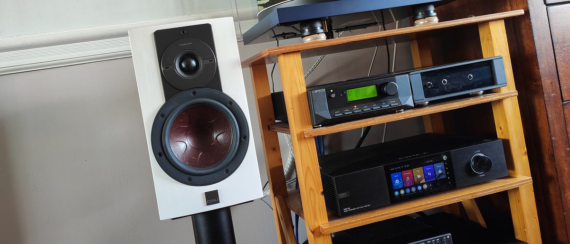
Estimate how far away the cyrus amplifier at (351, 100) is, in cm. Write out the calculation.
Opposite edges: (274, 113), (411, 90)
Actual size ≈ 28.3 cm
Size in the image = √((411 - 274)² + (113 - 90)²) = 139 px
Focal length ≈ 420 px
Distance = focal length × actual size / size in the image = 420 × 28.3 / 139 = 85.5 cm
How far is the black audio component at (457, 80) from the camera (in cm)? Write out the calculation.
Opposite edges: (411, 88), (505, 71)
Actual size ≈ 20.6 cm
Size in the image = √((505 - 411)² + (88 - 71)²) = 96 px
Distance = focal length × actual size / size in the image = 420 × 20.6 / 96 = 90.1 cm
